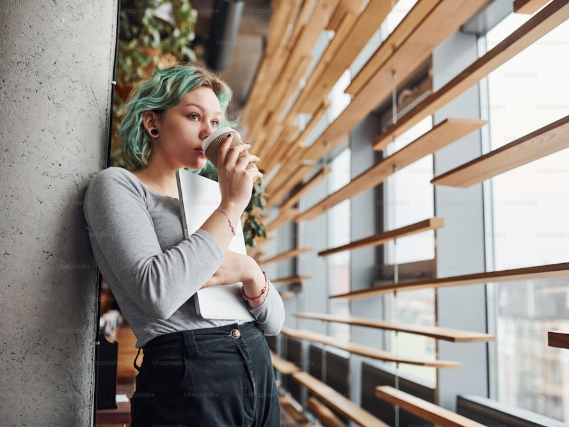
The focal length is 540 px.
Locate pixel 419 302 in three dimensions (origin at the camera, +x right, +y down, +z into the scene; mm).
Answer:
(654, 431, 2594)

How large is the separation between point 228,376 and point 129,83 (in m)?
2.21

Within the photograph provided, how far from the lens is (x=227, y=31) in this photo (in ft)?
14.1

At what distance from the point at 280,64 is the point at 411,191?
1.47 metres

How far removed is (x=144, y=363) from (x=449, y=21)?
1168 mm

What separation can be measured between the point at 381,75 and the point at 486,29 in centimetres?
59

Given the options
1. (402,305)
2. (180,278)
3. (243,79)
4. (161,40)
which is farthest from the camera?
(243,79)

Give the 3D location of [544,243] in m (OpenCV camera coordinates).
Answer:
(0.87, 0.10, 1.78)

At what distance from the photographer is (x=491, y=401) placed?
185cm

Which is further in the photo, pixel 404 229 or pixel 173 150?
pixel 404 229

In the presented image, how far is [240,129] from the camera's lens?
6120mm

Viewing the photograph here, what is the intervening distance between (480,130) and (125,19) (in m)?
1.96

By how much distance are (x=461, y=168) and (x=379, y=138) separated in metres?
0.49

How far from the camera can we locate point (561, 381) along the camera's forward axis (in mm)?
1676

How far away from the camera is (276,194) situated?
3.72 m

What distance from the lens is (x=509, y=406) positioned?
178cm

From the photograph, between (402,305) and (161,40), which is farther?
(161,40)

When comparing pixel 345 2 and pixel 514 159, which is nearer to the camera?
pixel 514 159

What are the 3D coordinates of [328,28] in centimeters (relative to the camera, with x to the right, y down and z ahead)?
(18, -77, 223)

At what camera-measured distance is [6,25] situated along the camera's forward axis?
3.78 ft

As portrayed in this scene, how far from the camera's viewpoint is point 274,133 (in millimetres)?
3919

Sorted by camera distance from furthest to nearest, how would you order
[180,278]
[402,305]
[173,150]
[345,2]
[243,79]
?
[243,79]
[402,305]
[345,2]
[173,150]
[180,278]

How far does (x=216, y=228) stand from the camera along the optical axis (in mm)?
1039
